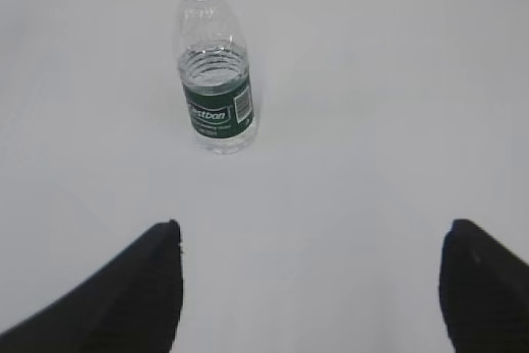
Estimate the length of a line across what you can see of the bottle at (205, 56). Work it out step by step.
Actual span ≈ 5.6 cm
Opposite edges: (177, 60), (247, 51)
Apparent span = sqrt((247 - 177)^2 + (60 - 51)^2) = 71 px
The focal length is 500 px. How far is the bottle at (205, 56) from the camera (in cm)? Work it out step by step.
Distance = focal length * actual span / apparent span = 500 * 5.6 / 71 = 39.4 cm
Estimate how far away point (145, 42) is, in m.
0.58
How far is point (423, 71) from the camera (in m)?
0.54
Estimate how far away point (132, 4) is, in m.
0.63
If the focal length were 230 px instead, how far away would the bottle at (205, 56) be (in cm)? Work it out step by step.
Distance = focal length * actual span / apparent span = 230 * 5.6 / 71 = 18.1 cm
